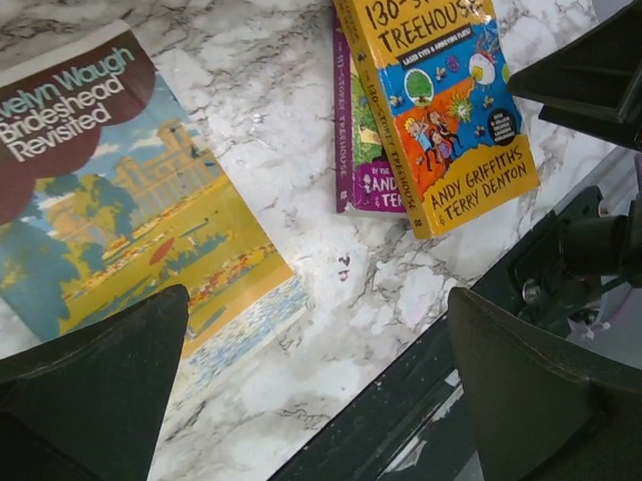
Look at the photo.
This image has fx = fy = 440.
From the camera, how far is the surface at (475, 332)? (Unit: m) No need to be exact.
0.12

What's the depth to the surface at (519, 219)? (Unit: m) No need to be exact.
0.45

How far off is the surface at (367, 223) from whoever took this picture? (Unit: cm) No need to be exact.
35

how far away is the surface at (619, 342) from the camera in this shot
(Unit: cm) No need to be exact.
52

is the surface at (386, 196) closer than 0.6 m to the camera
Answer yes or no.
yes

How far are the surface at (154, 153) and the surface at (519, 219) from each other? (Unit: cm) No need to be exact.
36

